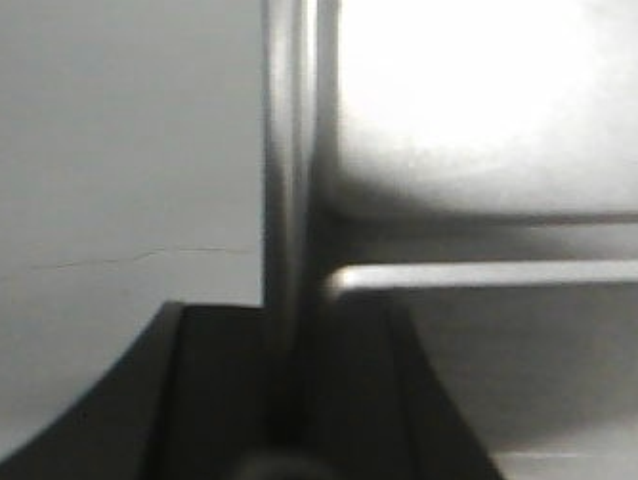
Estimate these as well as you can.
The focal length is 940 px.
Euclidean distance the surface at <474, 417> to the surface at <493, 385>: 0.2 inches
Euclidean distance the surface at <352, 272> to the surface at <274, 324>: 0.5 inches
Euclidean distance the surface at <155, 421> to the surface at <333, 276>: 1.3 inches
